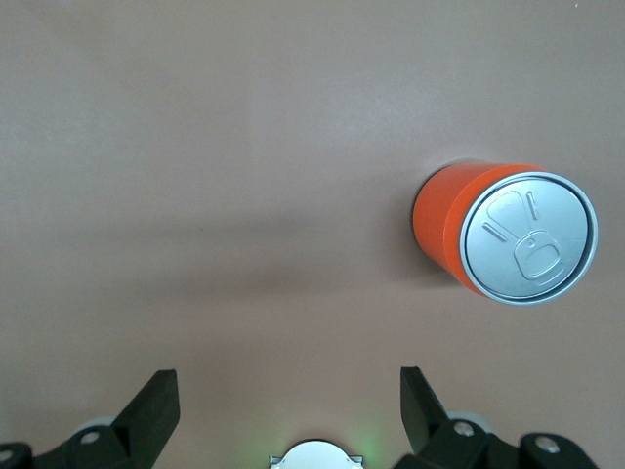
### Which way is the orange can located at (511, 229) from the hand, and how far along each of the hand's axes? Use a full sentence.
The arm brings its fingertips to the orange can located at (511, 229) by translating the gripper 9.6 in to the right, 1.4 in up and 11.1 in forward.

